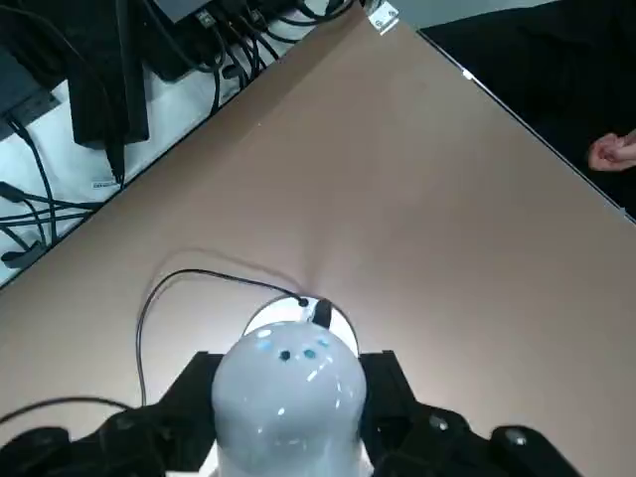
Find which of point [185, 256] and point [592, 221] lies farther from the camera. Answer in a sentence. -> Between point [185, 256] and point [592, 221], the one lying at greater depth is point [592, 221].
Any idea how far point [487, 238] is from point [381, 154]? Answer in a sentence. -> Point [381, 154] lies at a distance from point [487, 238] of about 185mm.
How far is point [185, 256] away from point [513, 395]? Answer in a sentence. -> Taking depth into account, point [185, 256] and point [513, 395] are 444mm apart.
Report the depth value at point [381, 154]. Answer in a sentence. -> From the viewpoint of this photo, point [381, 154] is 532mm away.
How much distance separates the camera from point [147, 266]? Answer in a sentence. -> From where the picture was taken, point [147, 266] is about 463mm away.
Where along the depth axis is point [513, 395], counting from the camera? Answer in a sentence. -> From where the picture was taken, point [513, 395] is about 480mm away.
